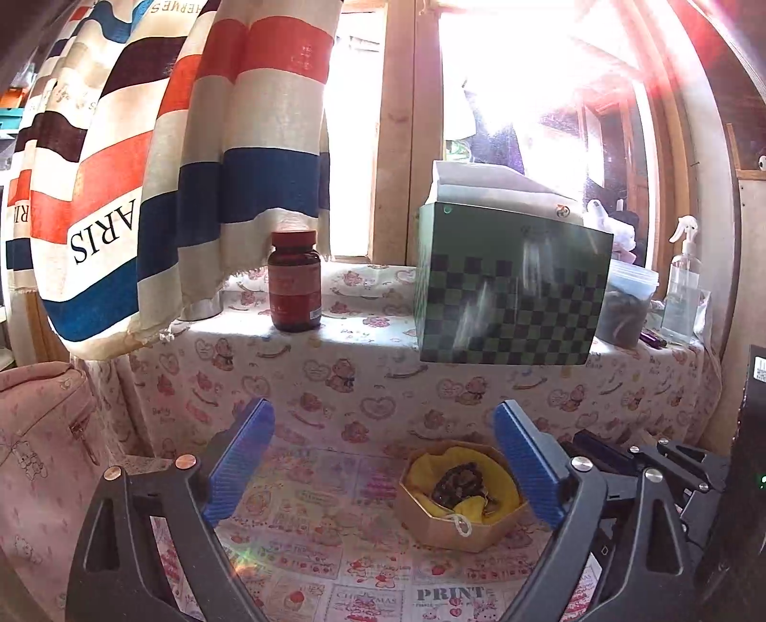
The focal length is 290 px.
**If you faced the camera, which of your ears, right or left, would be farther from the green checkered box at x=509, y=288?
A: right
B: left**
A

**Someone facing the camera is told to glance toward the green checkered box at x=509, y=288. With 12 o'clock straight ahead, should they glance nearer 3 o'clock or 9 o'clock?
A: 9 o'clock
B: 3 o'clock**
A

